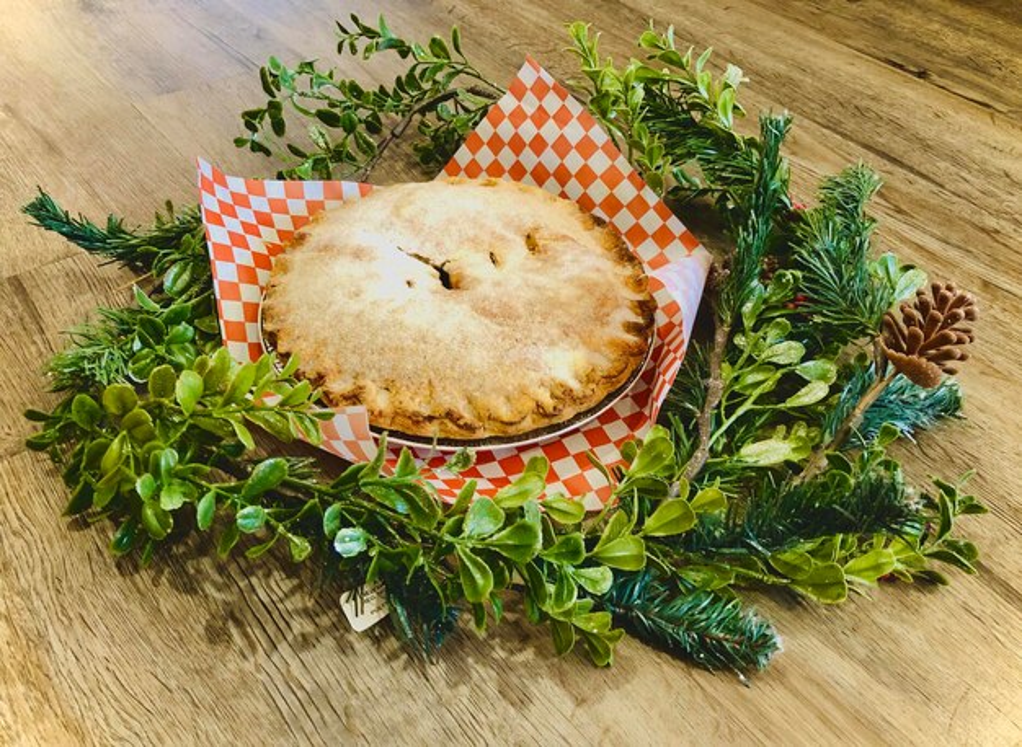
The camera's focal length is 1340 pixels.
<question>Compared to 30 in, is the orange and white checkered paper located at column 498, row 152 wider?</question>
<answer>no</answer>
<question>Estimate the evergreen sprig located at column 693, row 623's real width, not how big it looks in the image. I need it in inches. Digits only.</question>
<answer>1.4</answer>
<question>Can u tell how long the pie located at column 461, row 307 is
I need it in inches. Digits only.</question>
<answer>9.3</answer>
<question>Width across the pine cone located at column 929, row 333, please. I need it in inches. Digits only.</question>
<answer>2.2</answer>
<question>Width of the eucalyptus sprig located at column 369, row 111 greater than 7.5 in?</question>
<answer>no</answer>
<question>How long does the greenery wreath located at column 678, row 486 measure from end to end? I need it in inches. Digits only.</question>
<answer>19.7</answer>
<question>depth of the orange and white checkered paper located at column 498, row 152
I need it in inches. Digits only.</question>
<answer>38.4</answer>
